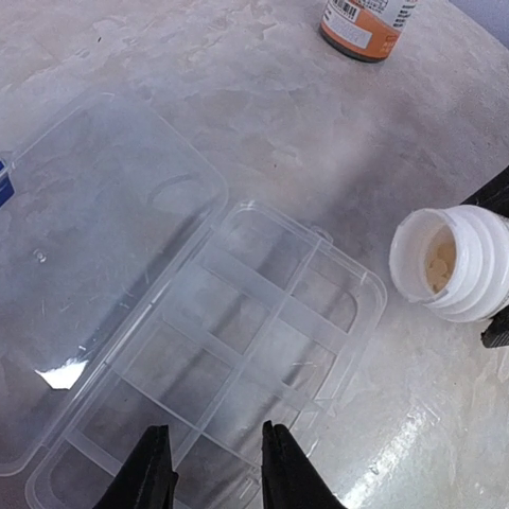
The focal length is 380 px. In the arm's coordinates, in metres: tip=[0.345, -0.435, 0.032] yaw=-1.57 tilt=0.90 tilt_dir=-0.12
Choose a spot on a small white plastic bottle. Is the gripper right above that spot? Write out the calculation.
Small white plastic bottle: pixel (463, 260)
Where the gripper would land: (207, 436)
Error right in the picture ≈ 0.057 m
Error up in the picture ≈ 0.036 m
Picture right, in the arm's axes = (cos(yaw), sin(yaw)) = (cos(-1.57), sin(-1.57)) = (0.001, -1.000)
Picture up, in the arm's axes = (-sin(yaw), cos(yaw)) = (1.000, 0.001)
Move = error right * picture right + error up * picture up = 0.057 * (0.001, -1.000) + 0.036 * (1.000, 0.001) = (0.036, -0.057) m
Goal = tip + move = (0.345, -0.435) + (0.036, -0.057) = (0.381, -0.492) m
Distance to move = sqrt(0.036^2 + (-0.057)^2) = 0.067 m
Lined up (within 0.02 m)? 0.067 >= 0.02, so no
